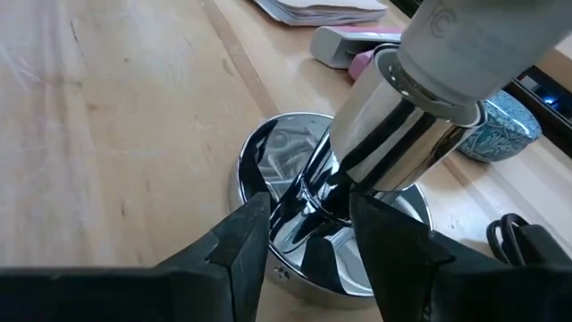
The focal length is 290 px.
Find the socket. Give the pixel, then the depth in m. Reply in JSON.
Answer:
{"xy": [269, 170], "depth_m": 0.137}

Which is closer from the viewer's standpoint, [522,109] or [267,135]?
[267,135]

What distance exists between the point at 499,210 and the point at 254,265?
200 mm

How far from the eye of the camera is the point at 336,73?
239 millimetres

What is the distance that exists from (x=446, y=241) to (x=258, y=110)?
0.14 meters

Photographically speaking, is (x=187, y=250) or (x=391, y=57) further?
(x=391, y=57)

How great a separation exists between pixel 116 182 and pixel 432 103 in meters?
0.13

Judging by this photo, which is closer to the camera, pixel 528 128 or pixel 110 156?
pixel 110 156

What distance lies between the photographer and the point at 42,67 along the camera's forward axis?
153 mm

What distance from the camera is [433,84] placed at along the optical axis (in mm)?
79

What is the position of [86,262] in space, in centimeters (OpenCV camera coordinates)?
(-7.4, 3.7, 10.4)

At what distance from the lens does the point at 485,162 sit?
231 mm

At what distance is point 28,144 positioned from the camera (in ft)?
0.41

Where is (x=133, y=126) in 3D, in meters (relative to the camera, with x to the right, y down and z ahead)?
(-0.081, -0.019, 0.150)

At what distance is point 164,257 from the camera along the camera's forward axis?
0.11 metres

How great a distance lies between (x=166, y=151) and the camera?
0.15 meters

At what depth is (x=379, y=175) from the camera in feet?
0.32

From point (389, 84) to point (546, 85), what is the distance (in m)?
0.38
